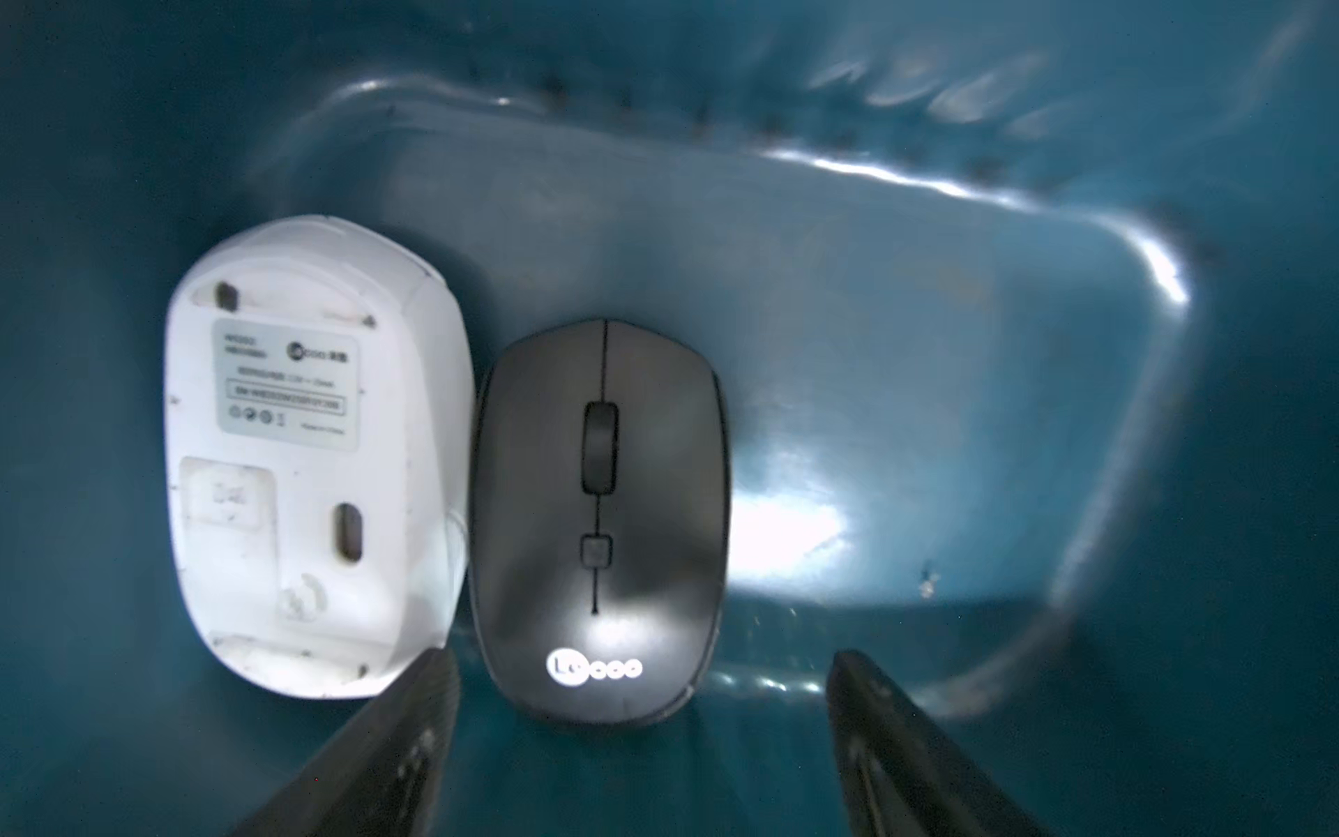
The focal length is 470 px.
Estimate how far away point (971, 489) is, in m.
0.12
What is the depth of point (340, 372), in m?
0.08
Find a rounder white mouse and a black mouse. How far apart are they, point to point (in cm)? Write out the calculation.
Rounder white mouse: at (318, 376), depth ≈ 8.0 cm
Black mouse: at (602, 455), depth ≈ 9.1 cm
Offset across the image ≈ 4.9 cm
Depth offset = 9.1 - 8.0 = 1.1 cm
Distance = sqrt(offset across the image^2 + depth offset^2) = sqrt(4.9^2 + 1.1^2) = 5.0 cm
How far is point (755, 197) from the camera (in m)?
0.10
